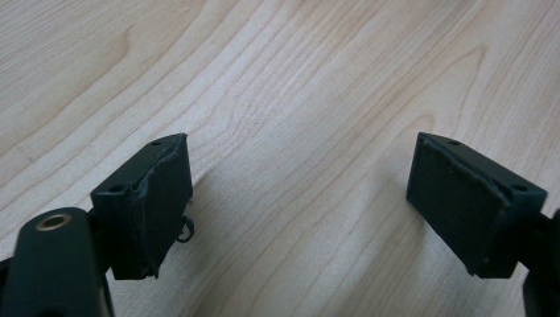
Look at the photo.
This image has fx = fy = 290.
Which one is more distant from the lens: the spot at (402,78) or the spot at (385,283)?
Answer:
the spot at (402,78)
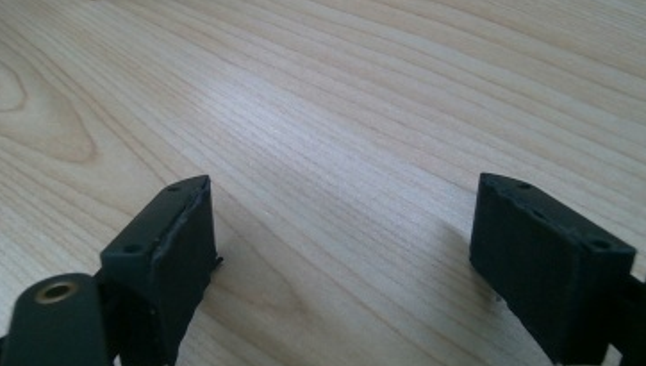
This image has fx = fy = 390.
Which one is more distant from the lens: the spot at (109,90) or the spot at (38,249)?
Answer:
the spot at (109,90)
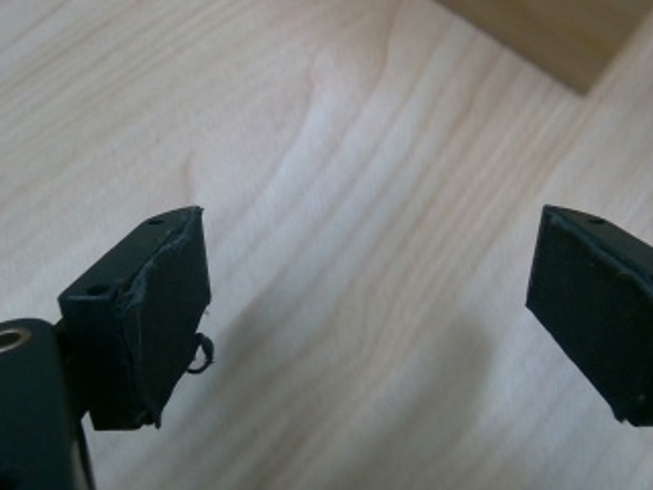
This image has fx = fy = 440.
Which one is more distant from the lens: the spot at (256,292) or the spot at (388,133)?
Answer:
the spot at (388,133)
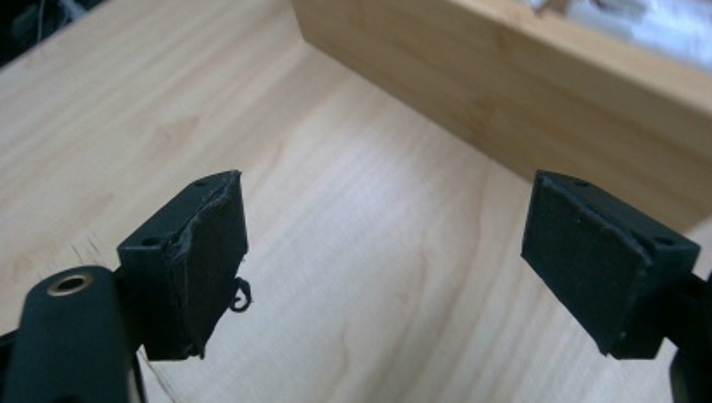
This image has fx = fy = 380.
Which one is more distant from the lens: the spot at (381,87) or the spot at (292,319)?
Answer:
the spot at (381,87)
